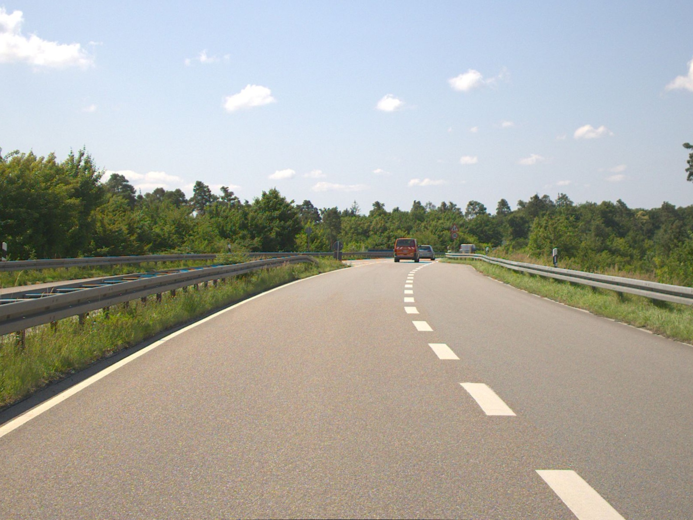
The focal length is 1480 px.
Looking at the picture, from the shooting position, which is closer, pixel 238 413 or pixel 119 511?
pixel 119 511

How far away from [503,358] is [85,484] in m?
10.8

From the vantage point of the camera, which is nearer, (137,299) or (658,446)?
(658,446)

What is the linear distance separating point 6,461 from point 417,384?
21.2 ft

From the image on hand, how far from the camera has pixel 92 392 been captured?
14.7m

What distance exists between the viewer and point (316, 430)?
39.1ft

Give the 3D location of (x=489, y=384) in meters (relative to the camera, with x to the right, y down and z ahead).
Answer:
(1.53, 1.32, 15.88)

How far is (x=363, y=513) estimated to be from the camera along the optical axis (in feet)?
27.4

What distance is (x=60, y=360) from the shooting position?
52.0 ft

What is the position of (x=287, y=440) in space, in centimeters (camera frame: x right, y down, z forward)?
(-45, 137, 1134)

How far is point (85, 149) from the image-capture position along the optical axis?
69.9 m

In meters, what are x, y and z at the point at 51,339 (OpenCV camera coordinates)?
(-3.39, 0.92, 17.07)

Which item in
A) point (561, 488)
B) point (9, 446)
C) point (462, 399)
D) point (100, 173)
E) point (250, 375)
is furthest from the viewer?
point (100, 173)

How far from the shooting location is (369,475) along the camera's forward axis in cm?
966

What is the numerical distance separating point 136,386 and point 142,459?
5.07m

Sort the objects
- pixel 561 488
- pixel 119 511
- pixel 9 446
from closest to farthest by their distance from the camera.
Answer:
pixel 119 511
pixel 561 488
pixel 9 446

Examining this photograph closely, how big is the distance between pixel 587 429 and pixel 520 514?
4.05 metres

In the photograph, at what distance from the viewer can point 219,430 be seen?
38.7 ft

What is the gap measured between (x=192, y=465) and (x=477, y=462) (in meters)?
1.96

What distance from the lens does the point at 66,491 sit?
8.90 metres

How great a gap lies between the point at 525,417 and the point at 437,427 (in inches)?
44.5

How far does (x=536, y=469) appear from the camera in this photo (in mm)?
10039
